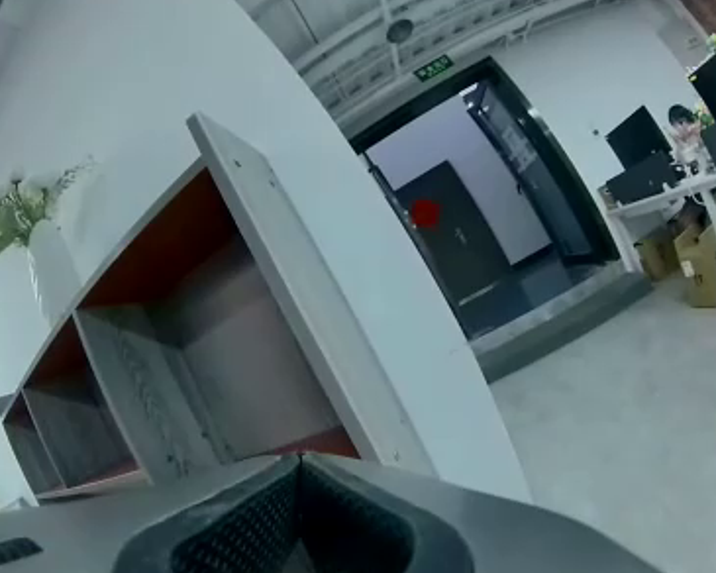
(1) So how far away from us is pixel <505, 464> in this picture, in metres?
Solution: 0.289 m
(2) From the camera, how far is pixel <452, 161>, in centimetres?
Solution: 360.2 cm
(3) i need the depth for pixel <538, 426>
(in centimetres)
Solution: 179.7 cm
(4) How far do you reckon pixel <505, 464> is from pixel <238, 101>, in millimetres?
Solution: 552 mm
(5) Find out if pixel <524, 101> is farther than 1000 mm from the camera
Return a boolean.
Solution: True
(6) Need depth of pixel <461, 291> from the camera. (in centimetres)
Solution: 382.3 cm
